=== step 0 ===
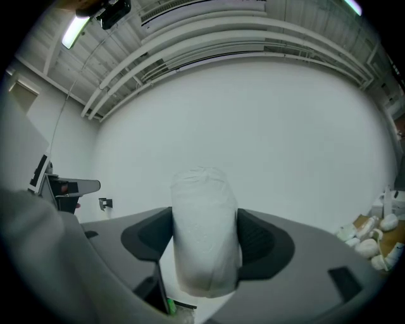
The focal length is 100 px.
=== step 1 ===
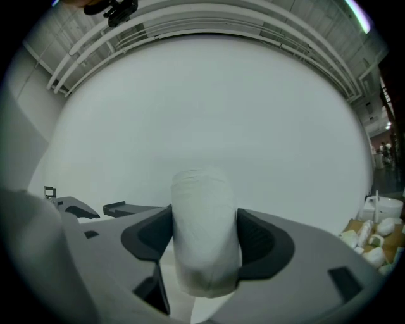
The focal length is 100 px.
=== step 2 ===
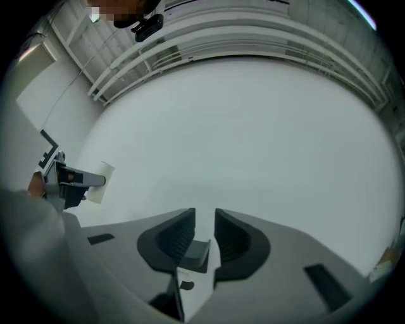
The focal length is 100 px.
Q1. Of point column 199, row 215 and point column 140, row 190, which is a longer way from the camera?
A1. Point column 140, row 190.

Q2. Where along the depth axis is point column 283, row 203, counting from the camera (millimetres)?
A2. Around 170 mm.

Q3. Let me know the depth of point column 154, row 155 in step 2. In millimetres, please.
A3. Around 322 mm.

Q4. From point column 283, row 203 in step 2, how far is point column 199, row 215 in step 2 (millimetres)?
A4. Around 196 mm.

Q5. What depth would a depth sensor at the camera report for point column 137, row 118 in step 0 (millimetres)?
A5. Around 928 mm.

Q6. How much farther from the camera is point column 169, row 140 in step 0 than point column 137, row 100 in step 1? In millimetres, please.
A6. 377 mm.

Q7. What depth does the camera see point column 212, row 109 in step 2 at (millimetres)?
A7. Around 349 mm.

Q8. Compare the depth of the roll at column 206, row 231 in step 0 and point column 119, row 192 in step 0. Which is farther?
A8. Point column 119, row 192 in step 0.

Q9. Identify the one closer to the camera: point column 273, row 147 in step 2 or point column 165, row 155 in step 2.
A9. Point column 273, row 147 in step 2.

